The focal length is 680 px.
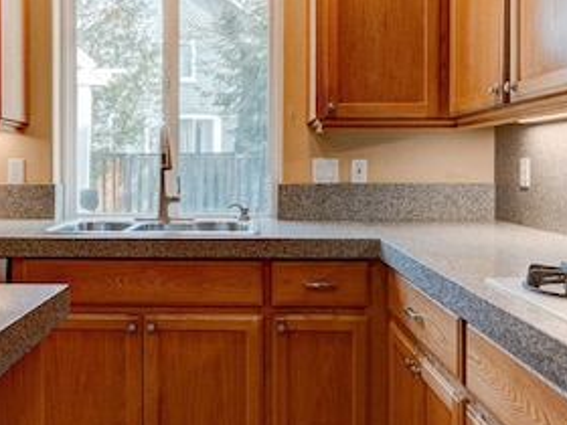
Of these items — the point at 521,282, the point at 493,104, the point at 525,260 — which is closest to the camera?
the point at 521,282

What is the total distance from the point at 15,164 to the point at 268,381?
4.52ft

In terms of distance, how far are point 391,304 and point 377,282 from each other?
0.11 metres

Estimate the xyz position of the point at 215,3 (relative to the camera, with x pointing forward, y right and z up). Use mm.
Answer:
(2851, -294, 900)

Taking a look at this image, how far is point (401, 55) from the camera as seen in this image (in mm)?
2471

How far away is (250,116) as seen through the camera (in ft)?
9.48

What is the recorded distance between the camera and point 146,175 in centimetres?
291

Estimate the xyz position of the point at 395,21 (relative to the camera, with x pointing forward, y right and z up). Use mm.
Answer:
(2458, 398, 691)

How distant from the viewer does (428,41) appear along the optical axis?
247cm

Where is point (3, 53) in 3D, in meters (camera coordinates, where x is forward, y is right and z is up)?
(2.44, -1.06, 0.60)

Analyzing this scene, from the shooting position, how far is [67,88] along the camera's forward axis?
2.84 m

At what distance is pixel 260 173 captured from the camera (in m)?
2.90

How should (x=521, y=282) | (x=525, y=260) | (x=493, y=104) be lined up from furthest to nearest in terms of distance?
(x=493, y=104), (x=525, y=260), (x=521, y=282)

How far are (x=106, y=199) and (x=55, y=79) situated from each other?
21.8 inches

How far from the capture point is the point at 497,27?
2040mm

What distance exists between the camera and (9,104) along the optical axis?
2.52m

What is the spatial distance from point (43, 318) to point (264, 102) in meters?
2.02

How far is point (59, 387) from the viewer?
222 cm

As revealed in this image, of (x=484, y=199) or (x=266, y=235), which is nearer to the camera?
(x=266, y=235)

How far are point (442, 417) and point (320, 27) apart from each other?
142 cm

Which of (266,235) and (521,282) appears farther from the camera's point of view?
(266,235)

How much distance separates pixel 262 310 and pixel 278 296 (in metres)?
0.07

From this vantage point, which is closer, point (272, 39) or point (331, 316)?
point (331, 316)
